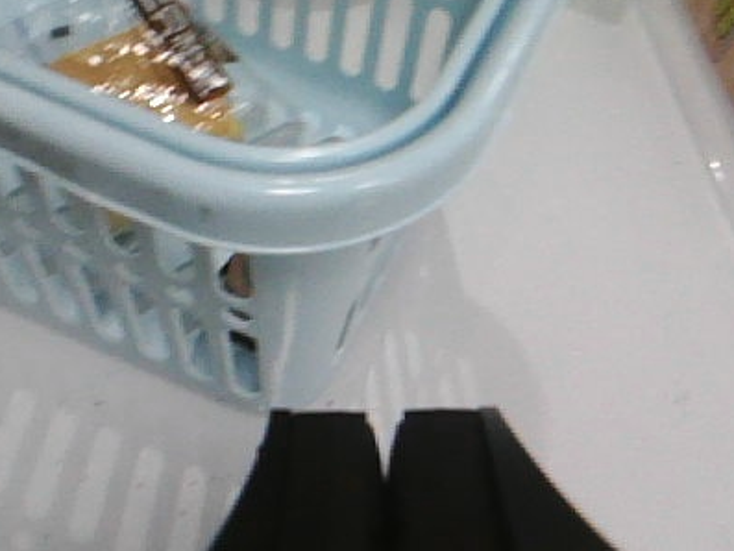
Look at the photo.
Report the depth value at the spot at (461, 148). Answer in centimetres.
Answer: approximately 21.6 centimeters
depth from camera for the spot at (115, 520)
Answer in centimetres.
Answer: approximately 34.7 centimeters
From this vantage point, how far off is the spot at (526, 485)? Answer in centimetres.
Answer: approximately 9.4 centimeters
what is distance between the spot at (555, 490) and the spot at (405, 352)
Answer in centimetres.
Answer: approximately 30.4 centimeters
